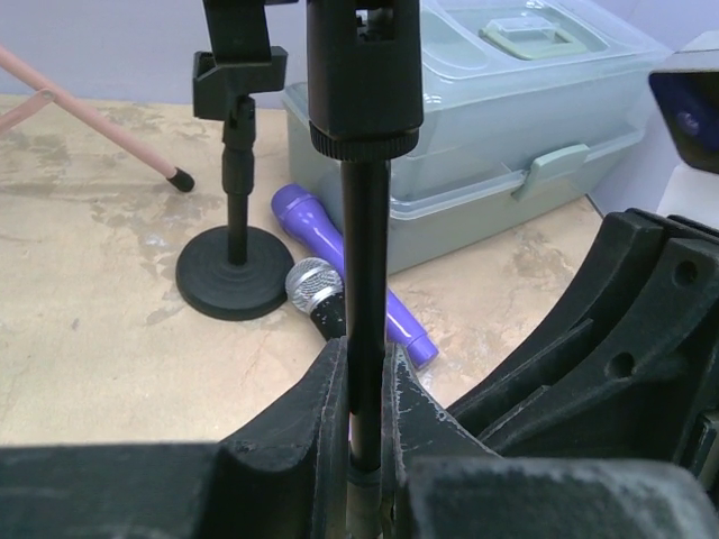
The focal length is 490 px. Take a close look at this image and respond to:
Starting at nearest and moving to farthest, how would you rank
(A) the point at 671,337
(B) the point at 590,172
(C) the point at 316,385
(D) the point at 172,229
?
(C) the point at 316,385 → (A) the point at 671,337 → (D) the point at 172,229 → (B) the point at 590,172

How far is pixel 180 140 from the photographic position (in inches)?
23.32

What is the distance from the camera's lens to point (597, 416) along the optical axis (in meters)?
0.149

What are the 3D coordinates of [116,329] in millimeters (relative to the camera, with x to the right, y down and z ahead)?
(-203, 50, 420)

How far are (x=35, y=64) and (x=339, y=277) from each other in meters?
0.442

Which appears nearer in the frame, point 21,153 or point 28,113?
point 28,113

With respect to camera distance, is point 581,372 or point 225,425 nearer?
point 581,372

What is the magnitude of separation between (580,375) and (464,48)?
348 millimetres

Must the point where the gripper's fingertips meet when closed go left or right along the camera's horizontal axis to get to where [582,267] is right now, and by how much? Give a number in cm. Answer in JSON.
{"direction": "right", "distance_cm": 7.9}

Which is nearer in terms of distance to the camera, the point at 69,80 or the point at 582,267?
the point at 582,267

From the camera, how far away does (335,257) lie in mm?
472

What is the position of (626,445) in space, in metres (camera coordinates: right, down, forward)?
(0.091, 0.060, 0.157)

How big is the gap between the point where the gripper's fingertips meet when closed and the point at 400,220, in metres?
0.275

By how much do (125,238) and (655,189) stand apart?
653mm

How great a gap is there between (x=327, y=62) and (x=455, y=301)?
17.50 inches

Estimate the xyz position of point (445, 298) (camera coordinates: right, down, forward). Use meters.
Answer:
(0.092, 0.030, 0.509)

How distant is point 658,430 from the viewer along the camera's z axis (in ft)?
0.483

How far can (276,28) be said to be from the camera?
1.967 ft

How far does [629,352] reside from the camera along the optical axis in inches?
5.49

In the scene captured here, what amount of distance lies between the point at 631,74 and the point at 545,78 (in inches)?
5.90

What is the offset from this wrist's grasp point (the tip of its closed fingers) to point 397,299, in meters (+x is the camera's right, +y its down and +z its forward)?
(0.033, 0.003, 0.309)

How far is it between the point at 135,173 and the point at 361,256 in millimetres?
507

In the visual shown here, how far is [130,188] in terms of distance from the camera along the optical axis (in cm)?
52.8

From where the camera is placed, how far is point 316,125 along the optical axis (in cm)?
9.0

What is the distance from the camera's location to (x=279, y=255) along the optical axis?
0.483 metres

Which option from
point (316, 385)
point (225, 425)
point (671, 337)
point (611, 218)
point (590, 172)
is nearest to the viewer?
point (316, 385)

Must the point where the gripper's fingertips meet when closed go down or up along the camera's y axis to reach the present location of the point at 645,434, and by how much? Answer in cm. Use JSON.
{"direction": "down", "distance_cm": 2.9}
